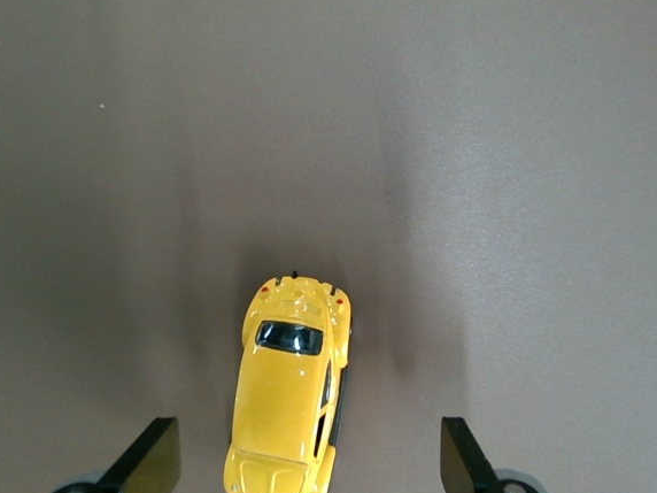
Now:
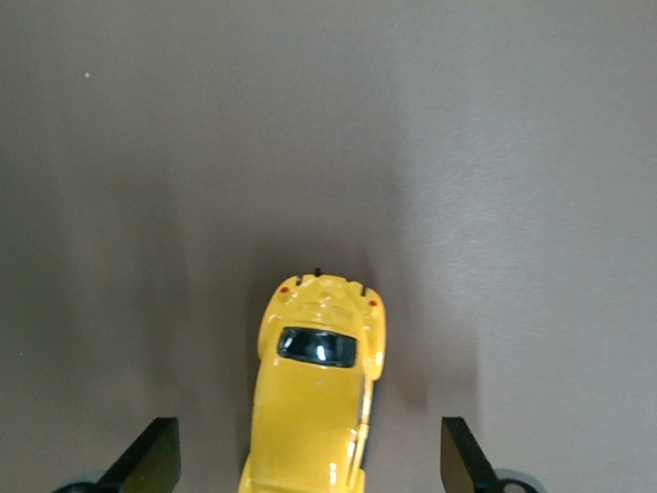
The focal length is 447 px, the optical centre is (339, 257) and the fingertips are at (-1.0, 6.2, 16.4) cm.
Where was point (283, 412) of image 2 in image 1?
[261, 393]
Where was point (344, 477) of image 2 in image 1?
[311, 449]
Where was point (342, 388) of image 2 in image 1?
[310, 373]
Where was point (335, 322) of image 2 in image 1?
[306, 317]
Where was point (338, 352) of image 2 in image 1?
[309, 342]
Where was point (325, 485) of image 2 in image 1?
[296, 456]
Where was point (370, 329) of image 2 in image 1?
[336, 323]
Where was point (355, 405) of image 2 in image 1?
[321, 387]
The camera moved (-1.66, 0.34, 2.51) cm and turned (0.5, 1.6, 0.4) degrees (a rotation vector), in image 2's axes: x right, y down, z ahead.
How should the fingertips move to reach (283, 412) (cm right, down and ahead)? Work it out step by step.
Same point in image 1: (261, 393)
Lens distortion: small
With the camera's turn undone = (261, 393) rotated by (-0.5, -1.6, -0.4) degrees = (249, 399)
Disparity in x = 249 - 283 = -34 px
Pixels from centre = 249 - 339 = -90 px
Depth = (focal length × move right - pixels from centre × move ahead) / disparity = (447 × (-1.66) - (-90) × 2.51) / (-34) = (-742.02 - (-225.9)) / (-34) = -516.12 / (-34) = 15.2 cm
Right of the camera = (x - centre x) × depth / focal length = (283 - 339) × 15.2 / 447 = -1.9 cm
Down from the camera = (y - centre y) × depth / focal length = (412 - 257) × 15.2 / 447 = 5.3 cm
Offset = (right, down, depth) - fingertips = (-1.9, 5.3, 15.2) - (-1.0, 6.2, 16.4) = (-0.9, -0.9, -1.2) cm
Is that point where the fingertips would close? maybe
